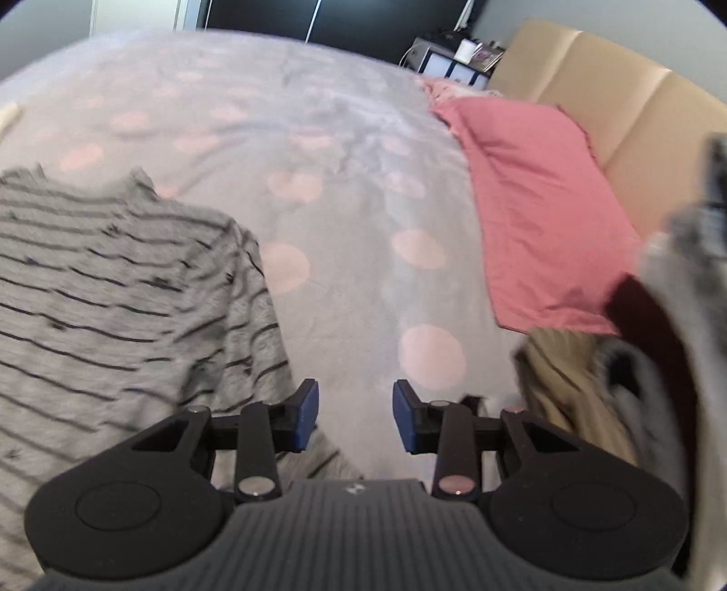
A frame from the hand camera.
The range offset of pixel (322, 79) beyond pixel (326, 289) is 17 inches.
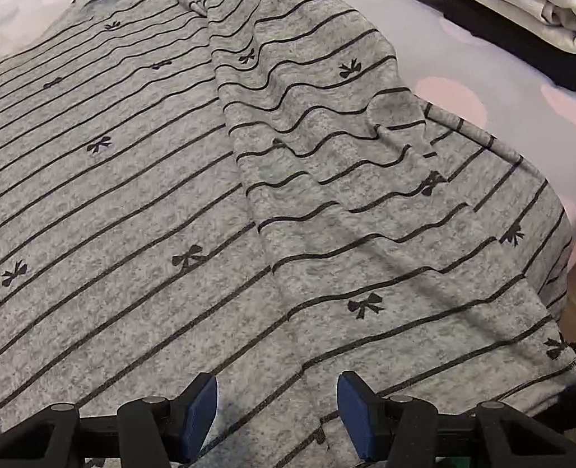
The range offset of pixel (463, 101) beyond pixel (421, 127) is 2 inches.
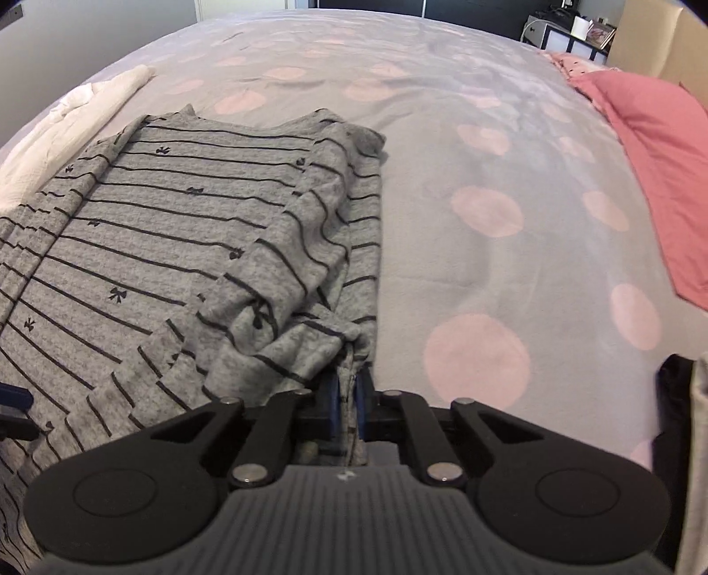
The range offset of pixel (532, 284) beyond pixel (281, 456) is 6 inches.
